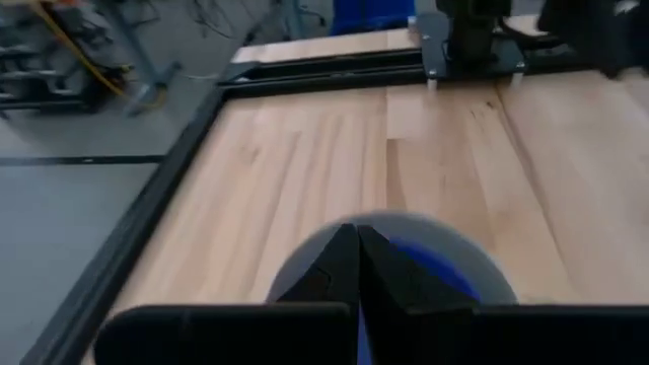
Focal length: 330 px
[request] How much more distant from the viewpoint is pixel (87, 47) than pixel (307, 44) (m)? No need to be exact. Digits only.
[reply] 2.22
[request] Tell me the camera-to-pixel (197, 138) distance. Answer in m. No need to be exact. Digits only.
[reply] 0.44
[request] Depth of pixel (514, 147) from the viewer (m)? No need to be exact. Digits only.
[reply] 0.35
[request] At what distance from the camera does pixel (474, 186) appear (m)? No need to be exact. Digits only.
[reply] 0.32
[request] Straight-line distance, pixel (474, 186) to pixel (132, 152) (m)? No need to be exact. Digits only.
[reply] 2.39
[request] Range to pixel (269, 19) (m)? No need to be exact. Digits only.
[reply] 2.95
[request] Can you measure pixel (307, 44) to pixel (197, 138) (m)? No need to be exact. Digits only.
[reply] 0.29
